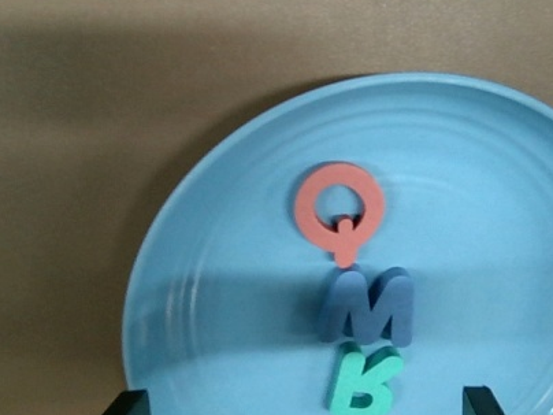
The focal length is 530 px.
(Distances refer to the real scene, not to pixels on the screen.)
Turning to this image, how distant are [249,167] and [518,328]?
0.426 ft

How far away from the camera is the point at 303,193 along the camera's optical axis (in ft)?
0.612

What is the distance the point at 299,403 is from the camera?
220 mm

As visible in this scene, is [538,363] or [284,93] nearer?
[284,93]

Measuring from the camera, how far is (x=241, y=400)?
218 mm

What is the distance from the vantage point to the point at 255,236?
198 millimetres

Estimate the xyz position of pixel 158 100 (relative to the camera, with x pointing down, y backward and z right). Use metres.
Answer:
(-0.037, -0.187, -0.040)

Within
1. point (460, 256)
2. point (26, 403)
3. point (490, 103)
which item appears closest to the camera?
point (490, 103)

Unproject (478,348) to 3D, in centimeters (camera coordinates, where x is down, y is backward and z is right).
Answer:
(6.0, -21.5, 8.5)

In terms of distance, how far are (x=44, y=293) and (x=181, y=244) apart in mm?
60

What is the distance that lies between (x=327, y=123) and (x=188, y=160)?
5.2cm

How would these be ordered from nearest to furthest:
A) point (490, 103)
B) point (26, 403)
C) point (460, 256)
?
point (490, 103) → point (460, 256) → point (26, 403)

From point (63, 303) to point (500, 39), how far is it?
0.619 feet

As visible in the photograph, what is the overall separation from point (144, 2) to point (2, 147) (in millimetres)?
69

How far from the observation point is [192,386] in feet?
0.688

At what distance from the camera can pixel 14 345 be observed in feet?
0.703

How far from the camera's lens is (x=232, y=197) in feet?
0.619

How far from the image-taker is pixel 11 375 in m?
0.218

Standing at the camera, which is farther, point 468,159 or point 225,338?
point 225,338

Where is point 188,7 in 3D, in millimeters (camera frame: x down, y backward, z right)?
(-66, -178, -29)

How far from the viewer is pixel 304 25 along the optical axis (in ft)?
0.590

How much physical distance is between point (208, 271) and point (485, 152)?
111 mm

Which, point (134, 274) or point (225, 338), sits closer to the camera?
point (134, 274)
